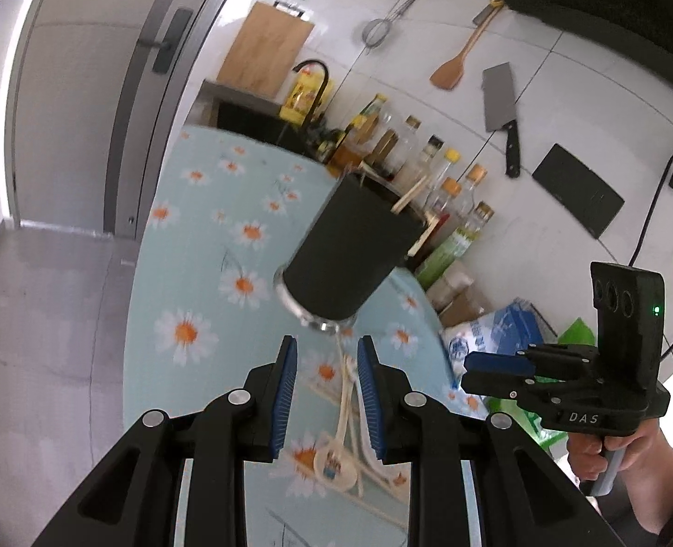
From the viewpoint of this photo, the black cup near 351,251 is 27.5 cm away.
In the real scene, the white spoon near 334,462 and the black cup near 351,251 are separated by 19.9 cm, point to point.
In this photo, of the daisy-printed tablecloth near 198,251 and the white spoon near 334,462, the more distant one is the daisy-printed tablecloth.
The spot at 100,288 is at a depth of 97.1 cm.
The distance from the spot at 427,439 to the daisy-printed tablecloth near 198,251 is 32.2 cm.
The spot at 361,241 sits 26.7 cm from the camera.
The photo places the spot at 136,397 at a depth of 16.7 cm.
The camera sees the spot at 530,372 at a depth of 15.8 cm.
